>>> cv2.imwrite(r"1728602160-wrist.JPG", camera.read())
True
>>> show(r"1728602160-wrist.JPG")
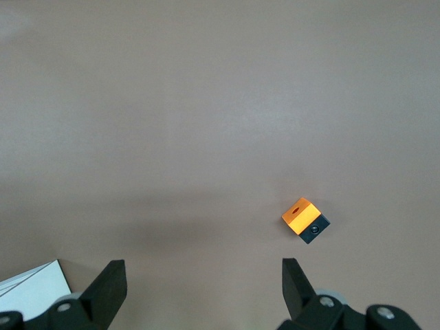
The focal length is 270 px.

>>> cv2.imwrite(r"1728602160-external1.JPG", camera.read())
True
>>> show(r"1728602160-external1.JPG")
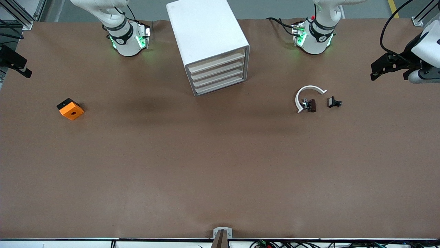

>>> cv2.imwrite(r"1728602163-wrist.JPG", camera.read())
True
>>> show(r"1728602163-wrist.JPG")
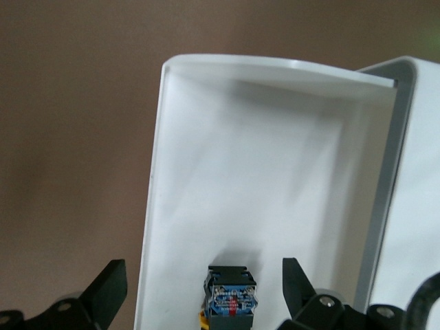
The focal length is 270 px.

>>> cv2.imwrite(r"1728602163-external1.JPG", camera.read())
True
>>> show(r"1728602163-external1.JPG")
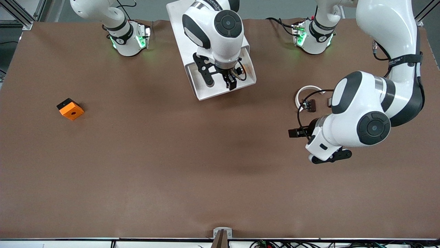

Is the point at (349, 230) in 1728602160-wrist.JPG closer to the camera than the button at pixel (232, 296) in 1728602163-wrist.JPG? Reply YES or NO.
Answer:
NO.
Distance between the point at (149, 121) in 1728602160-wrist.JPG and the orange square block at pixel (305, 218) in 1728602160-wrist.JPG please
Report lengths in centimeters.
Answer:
43.3 cm.
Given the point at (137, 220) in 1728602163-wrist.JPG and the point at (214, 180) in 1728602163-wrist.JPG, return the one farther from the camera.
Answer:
The point at (137, 220) in 1728602163-wrist.JPG.
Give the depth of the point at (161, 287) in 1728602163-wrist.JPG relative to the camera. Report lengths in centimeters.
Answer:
21.0 cm.
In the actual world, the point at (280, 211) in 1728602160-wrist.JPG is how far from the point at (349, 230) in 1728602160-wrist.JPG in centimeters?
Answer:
18.2 cm.
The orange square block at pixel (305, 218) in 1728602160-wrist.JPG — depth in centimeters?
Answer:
58.9 cm.
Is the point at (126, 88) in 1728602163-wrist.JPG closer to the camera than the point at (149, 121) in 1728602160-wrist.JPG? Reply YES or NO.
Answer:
YES.
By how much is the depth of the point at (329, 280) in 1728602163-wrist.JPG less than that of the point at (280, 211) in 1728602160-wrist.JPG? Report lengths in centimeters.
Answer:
42.6 cm.
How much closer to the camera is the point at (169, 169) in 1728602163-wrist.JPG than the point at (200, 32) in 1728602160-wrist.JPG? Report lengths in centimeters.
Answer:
43.7 cm.
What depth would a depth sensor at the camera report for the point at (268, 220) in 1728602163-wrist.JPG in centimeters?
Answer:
21.9 cm.
